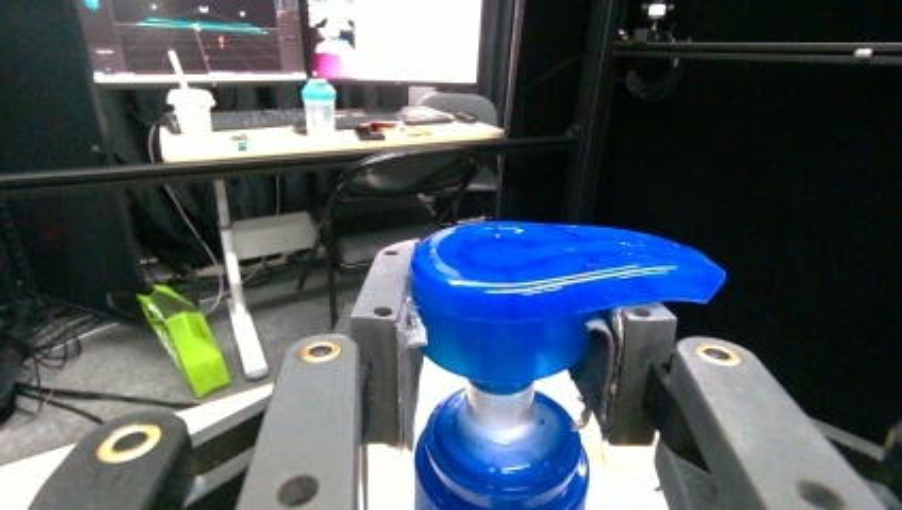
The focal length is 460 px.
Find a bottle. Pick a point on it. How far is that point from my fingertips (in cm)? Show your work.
Where the fingertips would meet: at (490, 285), depth ≈ 11.4 cm
Bottle: at (318, 92), depth ≈ 122.4 cm
Ahead = object depth - fingertip depth = 122.4 - 11.4 = 111.0 cm
Right of the fingertips ≈ -36.3 cm
Down from the fingertips ≈ -44.1 cm
Total distance = √(ahead² + right² + down²) = √(111.0² + (-36.3)² + (-44.1)²) = 124.8 cm
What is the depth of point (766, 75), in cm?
106.1
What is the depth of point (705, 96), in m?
1.19
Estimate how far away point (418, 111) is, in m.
1.71
